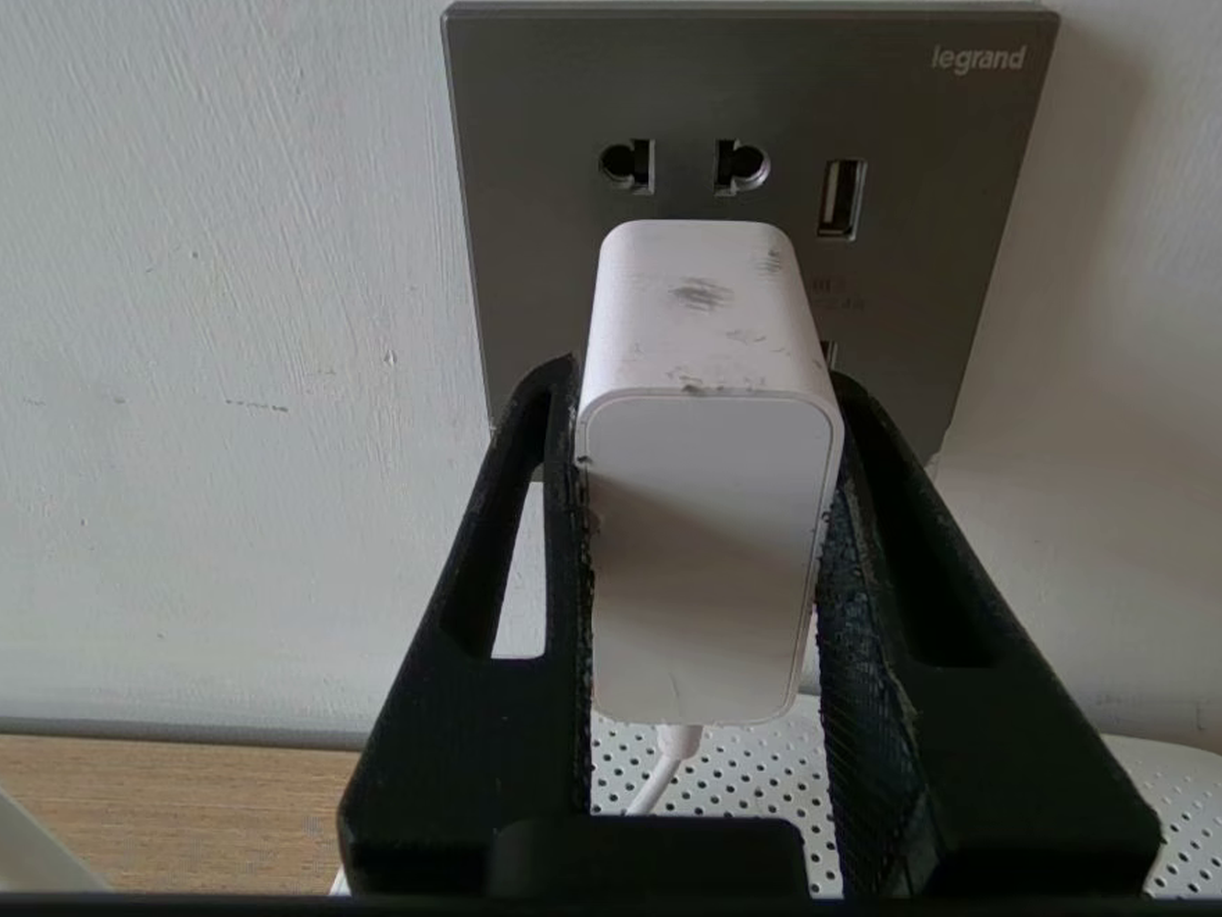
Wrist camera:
1. Give me the width of the adapter seen at (711, 473), please.
A) 62 millimetres B) 28 millimetres
B
2. closer one? the adapter seen at (711, 473) / the dark grey wall socket seen at (750, 84)
A) the adapter B) the dark grey wall socket
A
3. What is the longest dimension of the adapter seen at (711, 473)?
A) 72 millimetres B) 157 millimetres C) 48 millimetres D) 106 millimetres
A
4. how far apart the adapter seen at (711, 473) and the dark grey wall socket seen at (750, 84)
A) 58 millimetres B) 33 millimetres
A
